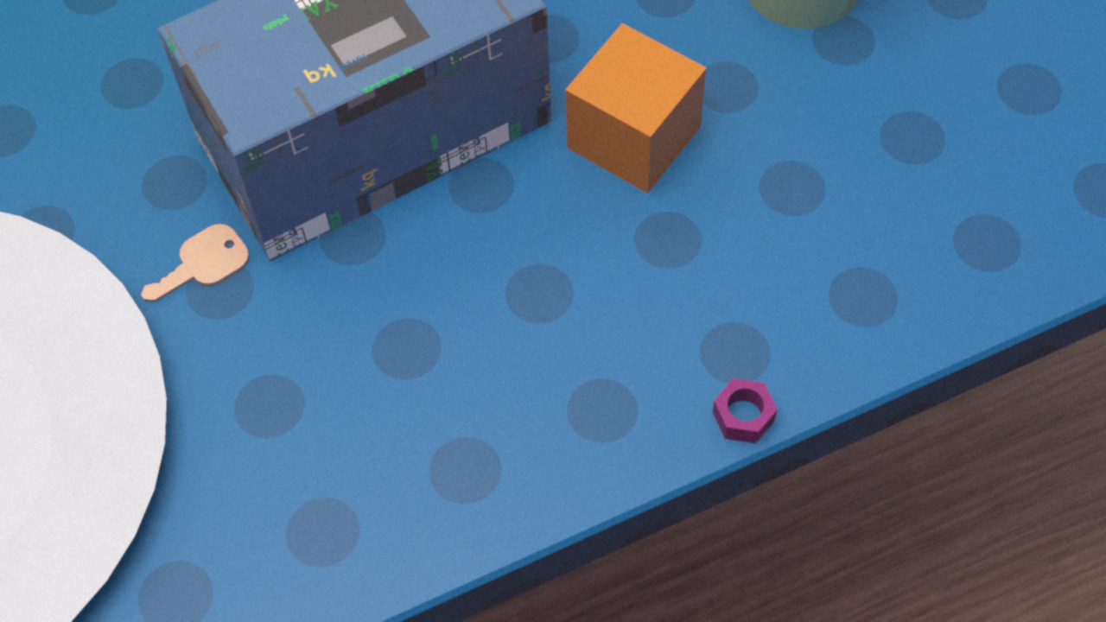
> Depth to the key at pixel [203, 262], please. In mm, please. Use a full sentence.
The image puts the key at pixel [203, 262] at a depth of 611 millimetres.
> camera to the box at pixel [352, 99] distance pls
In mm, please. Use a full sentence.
From the viewpoint of this photo, the box at pixel [352, 99] is 563 millimetres away.
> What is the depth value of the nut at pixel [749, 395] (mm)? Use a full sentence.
The nut at pixel [749, 395] has a depth from the camera of 576 millimetres.
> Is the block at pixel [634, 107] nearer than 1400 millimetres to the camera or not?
yes
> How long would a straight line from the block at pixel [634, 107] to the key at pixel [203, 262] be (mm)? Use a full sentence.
The straight-line distance between the block at pixel [634, 107] and the key at pixel [203, 262] is 171 millimetres.
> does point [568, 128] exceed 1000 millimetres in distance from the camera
no
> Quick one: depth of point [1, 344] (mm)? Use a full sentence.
Relative to the camera, point [1, 344] sits at a depth of 595 millimetres.
